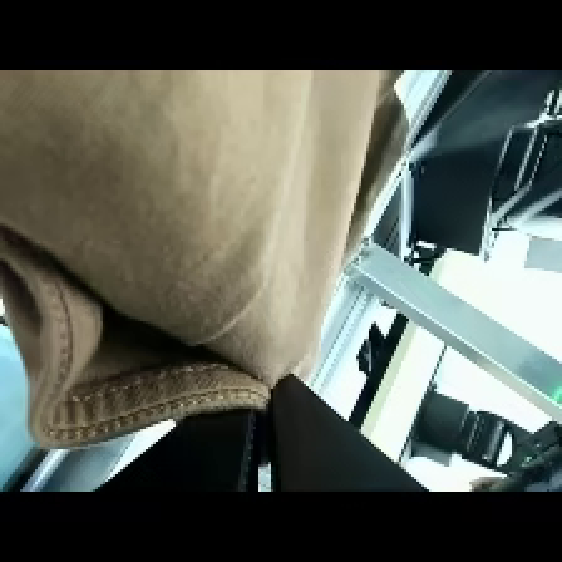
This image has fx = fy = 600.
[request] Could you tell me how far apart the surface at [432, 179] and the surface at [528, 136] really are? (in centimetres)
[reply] I'd say 8.7 centimetres.
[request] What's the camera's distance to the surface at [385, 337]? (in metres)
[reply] Roughly 0.711 metres from the viewpoint.
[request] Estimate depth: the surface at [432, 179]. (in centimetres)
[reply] Its depth is about 55.5 centimetres.
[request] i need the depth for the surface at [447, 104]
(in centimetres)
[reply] That's 51.5 centimetres.
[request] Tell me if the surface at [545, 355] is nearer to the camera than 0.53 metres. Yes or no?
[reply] Yes
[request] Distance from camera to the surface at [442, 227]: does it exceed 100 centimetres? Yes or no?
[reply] No
